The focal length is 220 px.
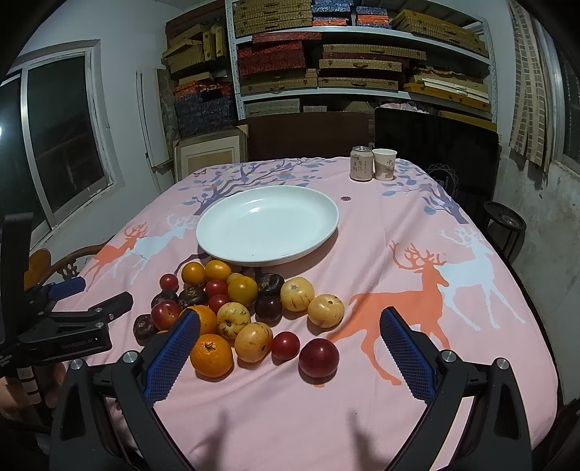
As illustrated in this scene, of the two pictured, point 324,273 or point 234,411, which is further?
point 324,273

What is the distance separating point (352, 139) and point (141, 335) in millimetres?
1492

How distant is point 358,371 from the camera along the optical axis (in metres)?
0.19

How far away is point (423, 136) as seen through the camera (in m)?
1.11

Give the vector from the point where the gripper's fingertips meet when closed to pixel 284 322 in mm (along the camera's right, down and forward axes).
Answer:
(-10, 52, 122)

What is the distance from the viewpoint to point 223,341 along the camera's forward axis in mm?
205

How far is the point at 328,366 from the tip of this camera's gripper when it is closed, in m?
0.09

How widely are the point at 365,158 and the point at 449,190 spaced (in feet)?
3.74

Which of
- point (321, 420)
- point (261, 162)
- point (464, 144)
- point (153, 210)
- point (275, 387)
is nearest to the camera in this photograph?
point (321, 420)

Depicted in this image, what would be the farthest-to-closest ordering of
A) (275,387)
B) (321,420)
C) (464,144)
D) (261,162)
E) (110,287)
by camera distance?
1. (464,144)
2. (261,162)
3. (110,287)
4. (275,387)
5. (321,420)

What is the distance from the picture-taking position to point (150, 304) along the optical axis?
28.2cm

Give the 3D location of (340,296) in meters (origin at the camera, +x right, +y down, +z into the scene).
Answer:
(0.062, 0.062, 0.270)

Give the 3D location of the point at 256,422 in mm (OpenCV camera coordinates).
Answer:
(-31, 158, 154)

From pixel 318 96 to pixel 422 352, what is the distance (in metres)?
1.61

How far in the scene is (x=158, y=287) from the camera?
0.31 metres

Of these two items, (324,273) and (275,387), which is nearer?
(275,387)

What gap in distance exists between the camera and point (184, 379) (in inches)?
7.46

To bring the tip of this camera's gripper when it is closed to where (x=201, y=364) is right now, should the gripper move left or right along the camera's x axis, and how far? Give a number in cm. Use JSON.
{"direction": "left", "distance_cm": 8.8}

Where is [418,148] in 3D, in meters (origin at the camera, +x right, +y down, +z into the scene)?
(0.808, -0.628, 1.160)

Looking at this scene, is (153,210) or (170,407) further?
(153,210)

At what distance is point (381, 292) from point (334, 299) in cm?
7.7

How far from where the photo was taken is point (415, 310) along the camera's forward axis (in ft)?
0.79

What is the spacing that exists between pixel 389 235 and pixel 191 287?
1.057 feet

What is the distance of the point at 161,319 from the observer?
22.0 cm

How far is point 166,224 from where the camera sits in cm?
46.0

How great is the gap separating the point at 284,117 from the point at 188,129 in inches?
33.31

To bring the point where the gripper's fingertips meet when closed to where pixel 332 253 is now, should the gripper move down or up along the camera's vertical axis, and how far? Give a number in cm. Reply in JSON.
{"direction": "up", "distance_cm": 2.7}
